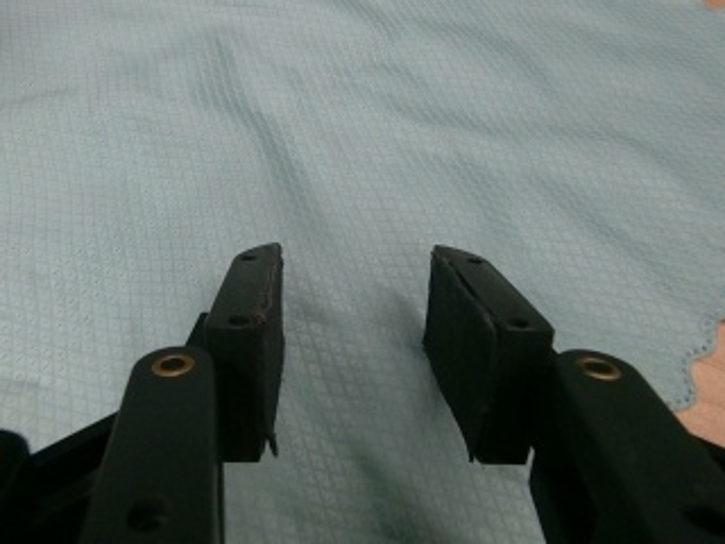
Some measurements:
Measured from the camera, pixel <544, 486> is 0.07 m away.
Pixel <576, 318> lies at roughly 0.12 m from the camera.
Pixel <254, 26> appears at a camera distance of 0.16 m.
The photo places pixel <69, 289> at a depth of 0.11 m.
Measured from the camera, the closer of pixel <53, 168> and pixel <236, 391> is pixel <236, 391>.
